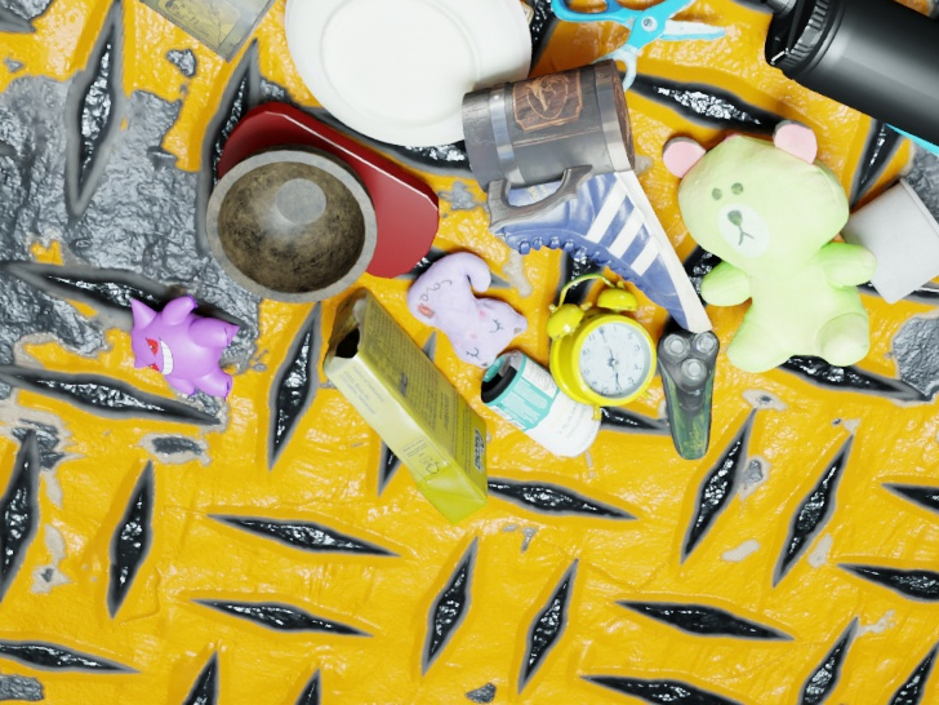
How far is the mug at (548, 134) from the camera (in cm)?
82.9
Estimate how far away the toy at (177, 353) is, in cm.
96.2
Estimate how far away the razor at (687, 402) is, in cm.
102.8
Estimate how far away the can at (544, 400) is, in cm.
101.9
